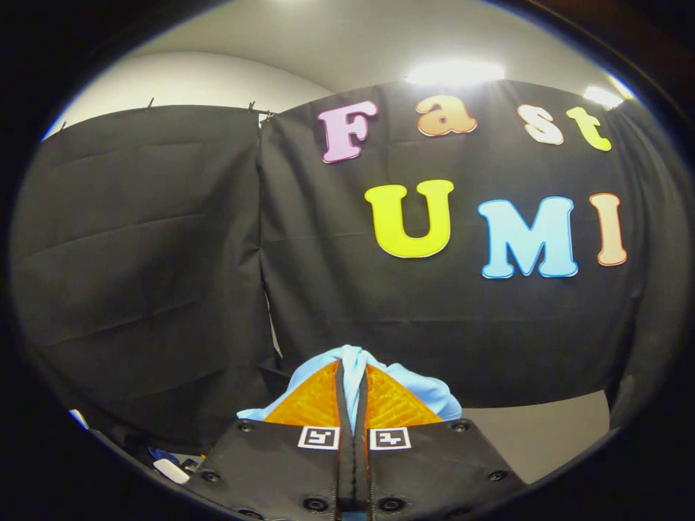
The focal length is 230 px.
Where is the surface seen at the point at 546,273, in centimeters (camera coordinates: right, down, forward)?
(65.6, 4.5, 55.5)

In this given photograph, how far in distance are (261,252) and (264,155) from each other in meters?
0.511

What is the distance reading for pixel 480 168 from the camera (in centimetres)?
63.8

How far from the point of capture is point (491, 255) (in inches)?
26.20

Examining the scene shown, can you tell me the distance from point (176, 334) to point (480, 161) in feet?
4.285

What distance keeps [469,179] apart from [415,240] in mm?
322

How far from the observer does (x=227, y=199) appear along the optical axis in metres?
0.840

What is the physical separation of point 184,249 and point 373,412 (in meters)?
0.885

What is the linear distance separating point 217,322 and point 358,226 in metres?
0.698

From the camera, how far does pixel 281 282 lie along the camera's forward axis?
919 millimetres

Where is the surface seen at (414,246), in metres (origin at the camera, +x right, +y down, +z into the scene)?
(0.236, -0.058, 0.802)

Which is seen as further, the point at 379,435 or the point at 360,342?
the point at 360,342

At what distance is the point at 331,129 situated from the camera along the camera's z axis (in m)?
0.828

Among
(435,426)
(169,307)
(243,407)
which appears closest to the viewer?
(435,426)

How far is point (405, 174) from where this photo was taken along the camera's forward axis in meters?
0.767

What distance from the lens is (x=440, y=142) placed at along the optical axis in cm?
68.7

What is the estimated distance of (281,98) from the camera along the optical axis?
1.195 metres

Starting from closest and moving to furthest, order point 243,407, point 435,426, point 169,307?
point 435,426, point 169,307, point 243,407

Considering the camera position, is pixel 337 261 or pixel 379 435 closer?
pixel 379 435

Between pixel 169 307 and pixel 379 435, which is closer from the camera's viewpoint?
pixel 379 435

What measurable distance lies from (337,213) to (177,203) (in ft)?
2.086

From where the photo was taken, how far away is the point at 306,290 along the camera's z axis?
0.913 metres

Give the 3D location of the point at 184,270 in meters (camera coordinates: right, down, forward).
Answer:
(-0.600, 0.041, 0.705)
